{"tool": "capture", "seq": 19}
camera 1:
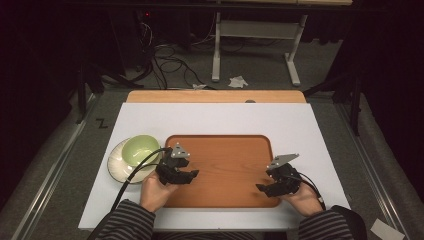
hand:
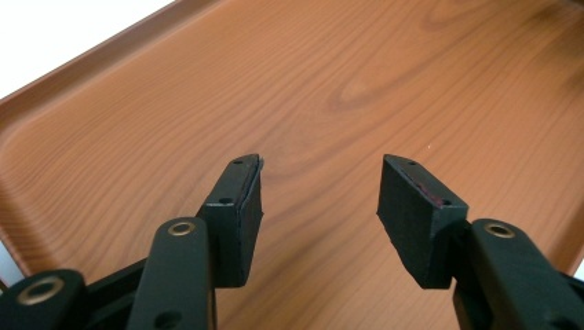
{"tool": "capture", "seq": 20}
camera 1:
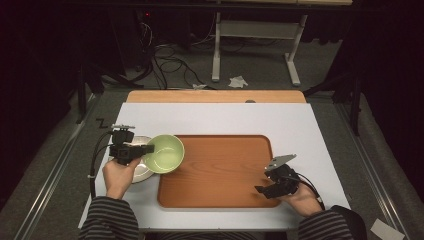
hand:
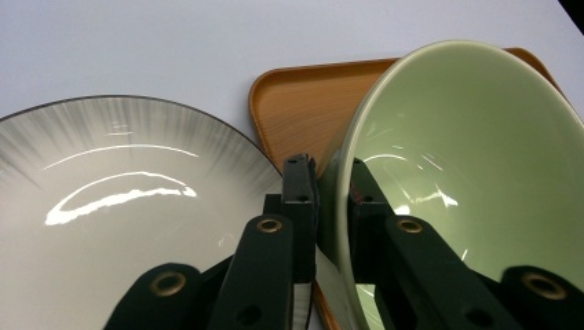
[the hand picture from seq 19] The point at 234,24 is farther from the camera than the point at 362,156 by 33 millimetres.
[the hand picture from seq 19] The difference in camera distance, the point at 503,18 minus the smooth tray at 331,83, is 31 millimetres.
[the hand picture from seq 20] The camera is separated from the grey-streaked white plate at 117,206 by 163 millimetres.
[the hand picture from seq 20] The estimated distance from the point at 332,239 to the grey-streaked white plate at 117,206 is 135 millimetres.
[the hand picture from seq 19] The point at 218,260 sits 76 millimetres from the camera.
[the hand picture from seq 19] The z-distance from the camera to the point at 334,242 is 151 millimetres.
